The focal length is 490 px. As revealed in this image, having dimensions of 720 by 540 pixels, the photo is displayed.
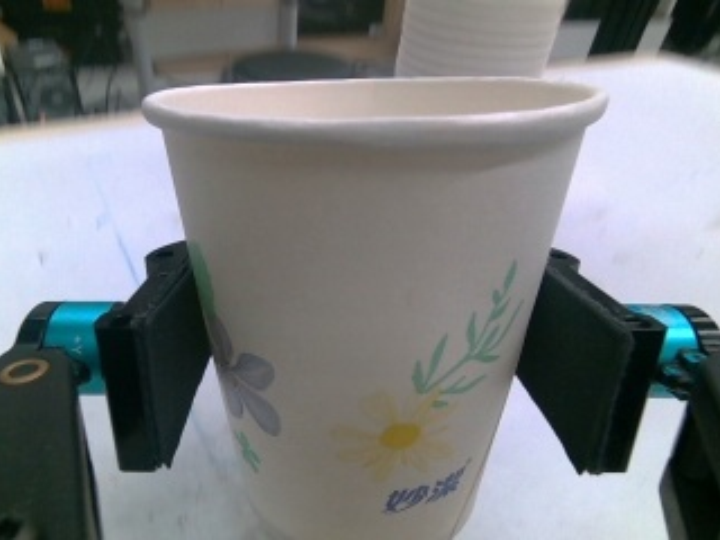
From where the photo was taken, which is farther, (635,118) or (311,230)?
(635,118)

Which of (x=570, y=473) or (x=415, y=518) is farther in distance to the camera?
(x=570, y=473)

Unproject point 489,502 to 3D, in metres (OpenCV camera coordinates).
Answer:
(0.036, 0.065, 0.140)

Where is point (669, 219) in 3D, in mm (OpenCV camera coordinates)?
(170, -28, 286)

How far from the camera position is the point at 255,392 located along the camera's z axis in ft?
0.26

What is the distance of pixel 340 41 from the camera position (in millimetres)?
2660

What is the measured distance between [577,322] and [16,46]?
1725 mm

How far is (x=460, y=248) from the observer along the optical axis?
2.50 inches

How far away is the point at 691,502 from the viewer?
7.0 centimetres

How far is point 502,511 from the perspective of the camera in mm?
138

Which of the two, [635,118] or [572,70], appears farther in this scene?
[572,70]

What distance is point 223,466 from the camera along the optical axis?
136mm

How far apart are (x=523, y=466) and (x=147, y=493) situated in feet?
0.36

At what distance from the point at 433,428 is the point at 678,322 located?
0.132ft

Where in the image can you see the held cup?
[475,37]

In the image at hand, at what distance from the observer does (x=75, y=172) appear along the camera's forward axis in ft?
0.84

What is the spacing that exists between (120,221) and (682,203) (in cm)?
31.3

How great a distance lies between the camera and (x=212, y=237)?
70 millimetres
